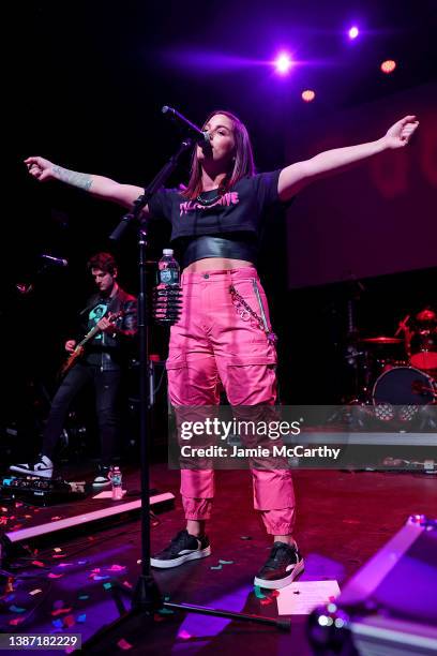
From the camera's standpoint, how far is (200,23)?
546 centimetres

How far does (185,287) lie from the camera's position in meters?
2.43

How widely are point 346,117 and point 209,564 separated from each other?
7.49m

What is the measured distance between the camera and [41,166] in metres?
2.45

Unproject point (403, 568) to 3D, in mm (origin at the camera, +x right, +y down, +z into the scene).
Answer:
(330, 430, 903)

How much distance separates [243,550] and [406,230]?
6037 mm

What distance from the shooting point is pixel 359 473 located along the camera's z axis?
478 cm

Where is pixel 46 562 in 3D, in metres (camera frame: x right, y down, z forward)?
(-0.88, 1.19, 2.58)

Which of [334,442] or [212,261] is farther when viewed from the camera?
[334,442]

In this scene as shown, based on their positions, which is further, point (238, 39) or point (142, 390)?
point (238, 39)

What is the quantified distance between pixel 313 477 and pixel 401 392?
2191mm

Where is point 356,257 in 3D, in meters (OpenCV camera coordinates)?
(2.14, -1.09, 7.88)

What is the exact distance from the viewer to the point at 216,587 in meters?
2.14

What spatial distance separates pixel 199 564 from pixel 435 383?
450 cm

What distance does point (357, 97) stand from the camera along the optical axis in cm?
790

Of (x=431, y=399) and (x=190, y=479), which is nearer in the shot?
(x=190, y=479)

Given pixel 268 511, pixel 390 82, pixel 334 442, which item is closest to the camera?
pixel 268 511

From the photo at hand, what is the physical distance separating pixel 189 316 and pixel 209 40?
4597 mm

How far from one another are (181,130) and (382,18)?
5732 millimetres

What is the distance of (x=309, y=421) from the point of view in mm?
8008

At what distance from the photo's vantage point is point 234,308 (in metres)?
2.29

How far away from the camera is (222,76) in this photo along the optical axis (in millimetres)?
6398

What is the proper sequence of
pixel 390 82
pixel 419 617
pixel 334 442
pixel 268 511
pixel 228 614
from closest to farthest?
1. pixel 419 617
2. pixel 228 614
3. pixel 268 511
4. pixel 334 442
5. pixel 390 82
